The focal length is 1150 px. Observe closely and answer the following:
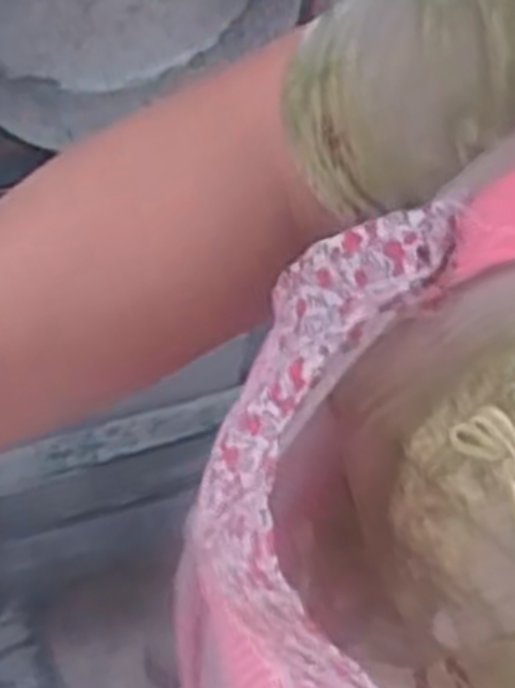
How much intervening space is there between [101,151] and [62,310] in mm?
51

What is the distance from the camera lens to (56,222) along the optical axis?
0.316 metres

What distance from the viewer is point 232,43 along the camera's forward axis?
0.963m

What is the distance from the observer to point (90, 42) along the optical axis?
948 mm

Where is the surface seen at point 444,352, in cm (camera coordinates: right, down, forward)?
(3.5, 0.1, 21.7)

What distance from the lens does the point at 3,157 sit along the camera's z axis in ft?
3.195

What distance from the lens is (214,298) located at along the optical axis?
33.3 cm

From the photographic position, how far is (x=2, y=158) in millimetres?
973

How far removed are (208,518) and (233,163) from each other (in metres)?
0.119

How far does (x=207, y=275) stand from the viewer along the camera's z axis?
328 mm

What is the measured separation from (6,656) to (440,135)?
109.8cm

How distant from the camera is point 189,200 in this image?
326 millimetres

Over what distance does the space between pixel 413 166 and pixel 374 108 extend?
0.058ft

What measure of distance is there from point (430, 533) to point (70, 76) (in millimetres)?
803

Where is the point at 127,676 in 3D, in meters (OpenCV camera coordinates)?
(-0.140, 0.357, 1.233)

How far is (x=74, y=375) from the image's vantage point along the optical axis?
315 mm

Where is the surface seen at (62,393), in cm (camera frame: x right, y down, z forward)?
(-5.4, 1.4, 31.6)
